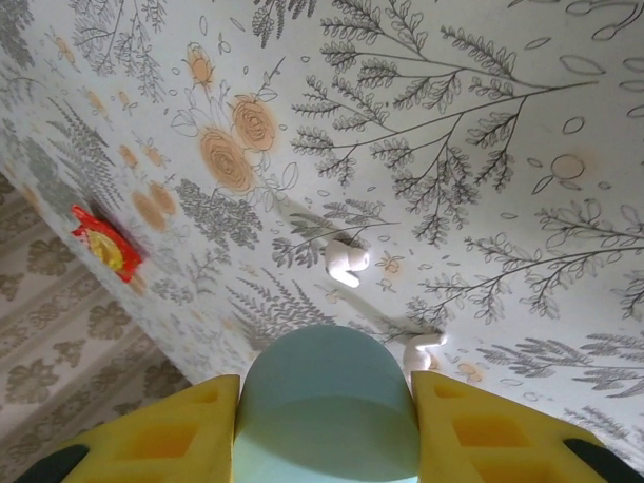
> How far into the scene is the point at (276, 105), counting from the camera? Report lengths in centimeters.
18.7 centimeters.
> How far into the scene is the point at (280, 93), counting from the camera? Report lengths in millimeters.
181 millimeters.
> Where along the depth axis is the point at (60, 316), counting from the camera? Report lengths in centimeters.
66.6 centimeters.
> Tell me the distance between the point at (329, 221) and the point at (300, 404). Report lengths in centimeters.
14.5 centimeters.
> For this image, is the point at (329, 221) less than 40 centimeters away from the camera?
Yes.
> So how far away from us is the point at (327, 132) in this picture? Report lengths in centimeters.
17.9 centimeters.
